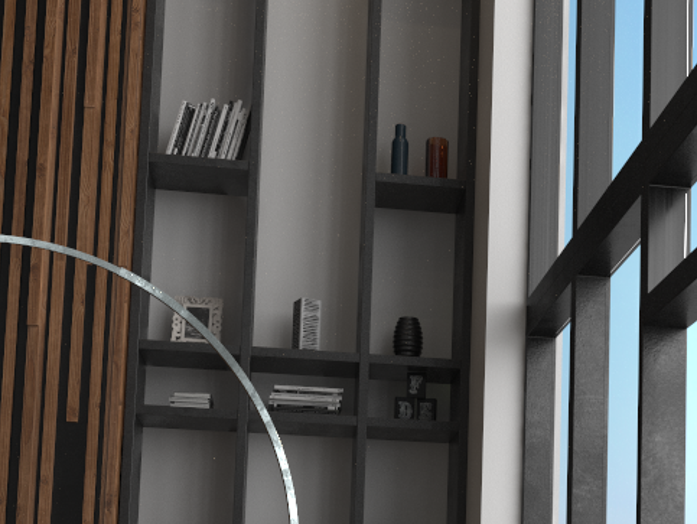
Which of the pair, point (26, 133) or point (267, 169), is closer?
point (26, 133)

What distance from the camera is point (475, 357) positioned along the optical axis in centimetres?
543

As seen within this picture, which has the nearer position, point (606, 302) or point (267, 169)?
point (606, 302)

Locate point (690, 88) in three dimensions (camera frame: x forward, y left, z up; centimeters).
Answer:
(321, -85, 43)

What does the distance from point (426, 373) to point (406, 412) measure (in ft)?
0.69

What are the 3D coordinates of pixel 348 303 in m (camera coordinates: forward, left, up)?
(5.97, 0.00, -0.19)

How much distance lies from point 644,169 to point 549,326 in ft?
4.95

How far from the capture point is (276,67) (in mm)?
6286

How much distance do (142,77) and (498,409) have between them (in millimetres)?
2183

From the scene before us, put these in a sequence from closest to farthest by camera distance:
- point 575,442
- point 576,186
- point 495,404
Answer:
point 575,442, point 576,186, point 495,404

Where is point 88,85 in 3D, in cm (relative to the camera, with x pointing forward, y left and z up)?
(565, 106, 69)

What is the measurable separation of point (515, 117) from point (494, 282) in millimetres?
712

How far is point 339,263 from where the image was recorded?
19.8ft

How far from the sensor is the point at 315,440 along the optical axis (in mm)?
5774

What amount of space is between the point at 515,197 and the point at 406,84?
117cm

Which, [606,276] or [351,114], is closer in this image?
[606,276]

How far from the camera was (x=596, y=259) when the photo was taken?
416 cm

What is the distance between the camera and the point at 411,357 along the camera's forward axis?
5.57 m

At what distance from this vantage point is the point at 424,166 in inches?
244

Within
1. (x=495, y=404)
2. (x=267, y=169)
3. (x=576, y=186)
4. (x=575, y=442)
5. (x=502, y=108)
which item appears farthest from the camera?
(x=267, y=169)

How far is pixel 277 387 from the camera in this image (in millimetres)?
5559

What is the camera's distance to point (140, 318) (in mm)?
5578

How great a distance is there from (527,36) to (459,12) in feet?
3.01
